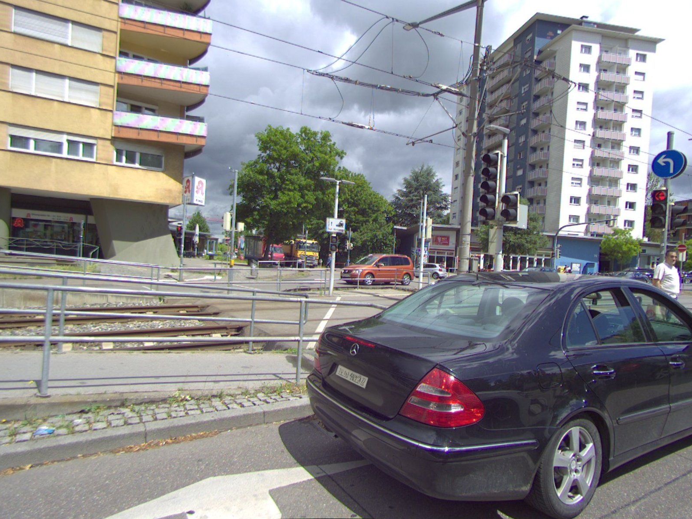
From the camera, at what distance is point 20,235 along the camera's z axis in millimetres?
21339

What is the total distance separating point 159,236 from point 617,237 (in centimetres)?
4585

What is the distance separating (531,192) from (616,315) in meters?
73.8

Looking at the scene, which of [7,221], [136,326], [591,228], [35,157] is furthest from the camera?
[591,228]

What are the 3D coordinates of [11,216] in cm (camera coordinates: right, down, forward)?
(-1949, -239, 2423)

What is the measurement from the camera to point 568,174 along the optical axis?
6625 centimetres

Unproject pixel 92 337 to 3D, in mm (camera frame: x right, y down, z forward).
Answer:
(-4534, 1340, 7465)

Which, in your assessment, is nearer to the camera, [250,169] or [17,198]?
[17,198]

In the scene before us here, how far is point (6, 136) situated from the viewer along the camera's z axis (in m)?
20.5

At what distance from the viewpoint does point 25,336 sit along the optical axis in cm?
699

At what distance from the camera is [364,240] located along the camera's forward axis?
61488mm

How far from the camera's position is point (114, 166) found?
22.7 metres

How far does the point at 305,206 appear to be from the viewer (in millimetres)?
31417

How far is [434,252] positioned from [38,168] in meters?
48.7

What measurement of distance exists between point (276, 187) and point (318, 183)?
3.17m

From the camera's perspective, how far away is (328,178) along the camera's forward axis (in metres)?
33.7

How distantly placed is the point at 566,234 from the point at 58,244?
6125cm

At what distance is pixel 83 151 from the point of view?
22366 millimetres

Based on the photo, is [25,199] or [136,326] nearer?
[136,326]

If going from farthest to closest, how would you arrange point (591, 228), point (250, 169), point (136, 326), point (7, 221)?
point (591, 228)
point (250, 169)
point (7, 221)
point (136, 326)

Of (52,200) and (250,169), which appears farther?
(250,169)

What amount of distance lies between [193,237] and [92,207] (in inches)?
985

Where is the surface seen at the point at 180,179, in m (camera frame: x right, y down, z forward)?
(-9.63, -4.45, 24.38)
